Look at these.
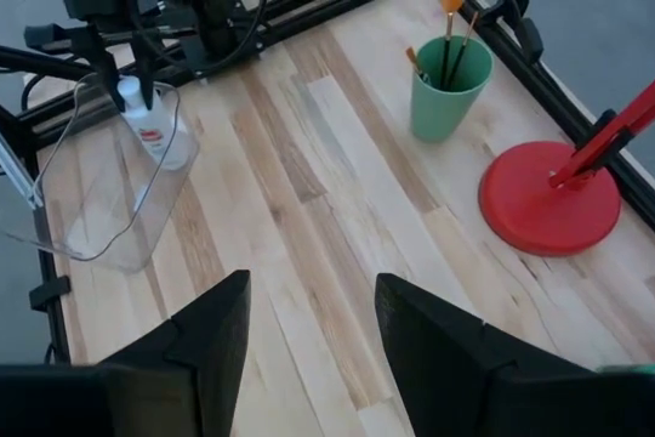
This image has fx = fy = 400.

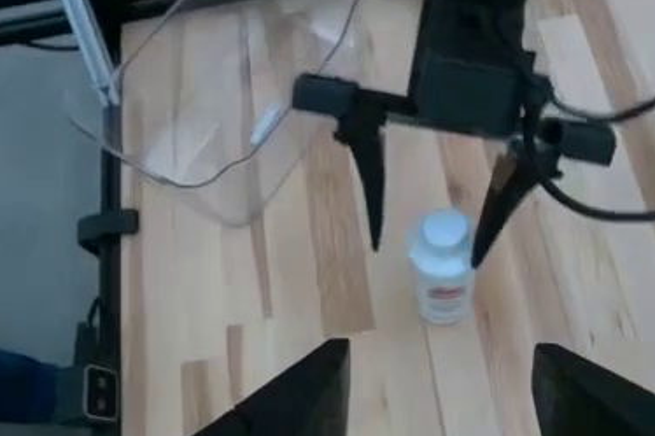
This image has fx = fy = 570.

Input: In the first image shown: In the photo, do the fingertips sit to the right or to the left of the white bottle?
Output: right
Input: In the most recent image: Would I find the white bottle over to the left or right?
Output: right
